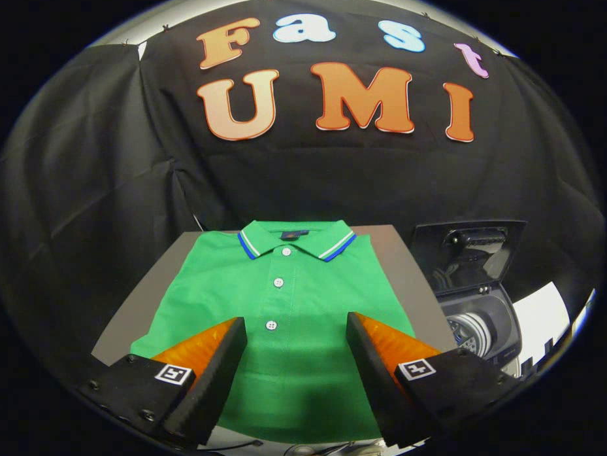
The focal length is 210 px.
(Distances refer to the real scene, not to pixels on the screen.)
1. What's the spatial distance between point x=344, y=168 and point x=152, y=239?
87.2 cm
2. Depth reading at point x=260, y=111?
68.9 cm
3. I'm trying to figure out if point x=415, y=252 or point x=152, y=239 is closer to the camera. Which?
point x=415, y=252
